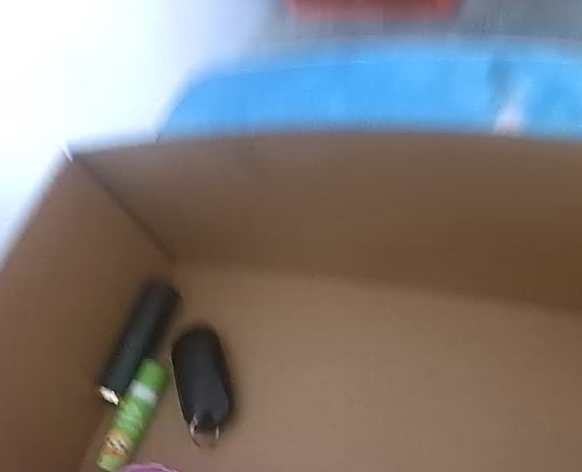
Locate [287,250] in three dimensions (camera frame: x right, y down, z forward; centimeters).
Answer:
(-0.2, 0.7, 30.4)

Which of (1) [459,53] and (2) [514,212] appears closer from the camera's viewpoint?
(2) [514,212]

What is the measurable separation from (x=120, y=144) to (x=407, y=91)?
214mm

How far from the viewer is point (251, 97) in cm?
46.0

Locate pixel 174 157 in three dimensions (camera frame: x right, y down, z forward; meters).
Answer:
(-0.054, -0.038, 0.274)

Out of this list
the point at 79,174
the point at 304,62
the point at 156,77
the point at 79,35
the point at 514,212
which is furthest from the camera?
the point at 156,77

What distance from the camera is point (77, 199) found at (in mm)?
292

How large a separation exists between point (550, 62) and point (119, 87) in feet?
2.78

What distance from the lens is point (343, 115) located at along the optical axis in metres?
0.41

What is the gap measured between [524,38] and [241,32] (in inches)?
24.84

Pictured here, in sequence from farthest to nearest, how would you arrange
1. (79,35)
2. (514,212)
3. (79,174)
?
(79,35) → (79,174) → (514,212)

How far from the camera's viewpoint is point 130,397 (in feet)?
0.97

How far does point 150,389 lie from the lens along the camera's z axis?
0.30 meters

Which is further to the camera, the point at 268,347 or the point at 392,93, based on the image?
the point at 392,93

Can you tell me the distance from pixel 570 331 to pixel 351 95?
9.30 inches

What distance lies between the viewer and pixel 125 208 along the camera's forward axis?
1.052ft

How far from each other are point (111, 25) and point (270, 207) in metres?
0.88

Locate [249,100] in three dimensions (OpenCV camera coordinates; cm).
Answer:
(-2.9, -10.8, 45.8)

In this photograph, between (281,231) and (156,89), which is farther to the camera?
(156,89)

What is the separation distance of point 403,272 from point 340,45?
1.08 meters

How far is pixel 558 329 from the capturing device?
0.25 m

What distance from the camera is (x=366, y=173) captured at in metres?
0.24

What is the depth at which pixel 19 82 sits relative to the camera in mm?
858
